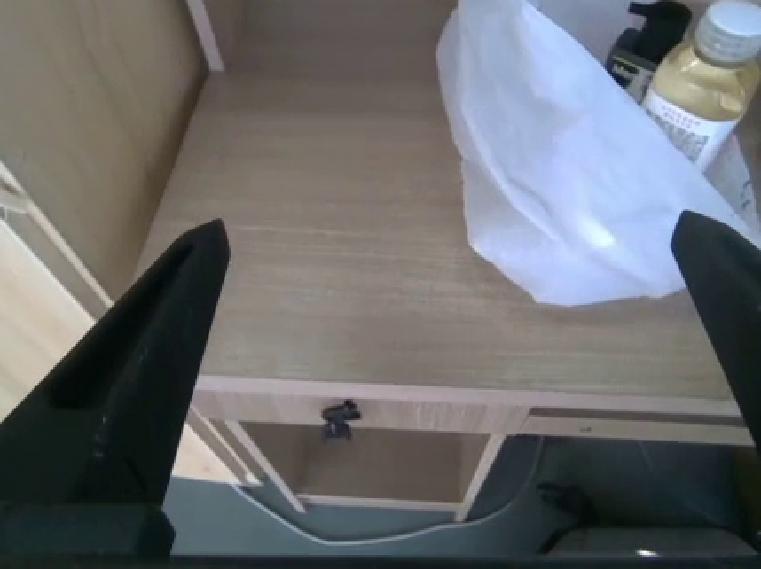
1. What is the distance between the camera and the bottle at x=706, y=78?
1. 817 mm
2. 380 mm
2
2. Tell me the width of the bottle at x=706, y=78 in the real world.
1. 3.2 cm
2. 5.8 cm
2
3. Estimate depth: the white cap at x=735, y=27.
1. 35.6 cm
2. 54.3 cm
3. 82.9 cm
1
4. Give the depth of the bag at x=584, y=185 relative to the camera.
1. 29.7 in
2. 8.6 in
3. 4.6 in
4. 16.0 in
4
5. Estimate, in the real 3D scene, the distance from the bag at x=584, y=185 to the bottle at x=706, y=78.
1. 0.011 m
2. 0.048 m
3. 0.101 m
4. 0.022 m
3
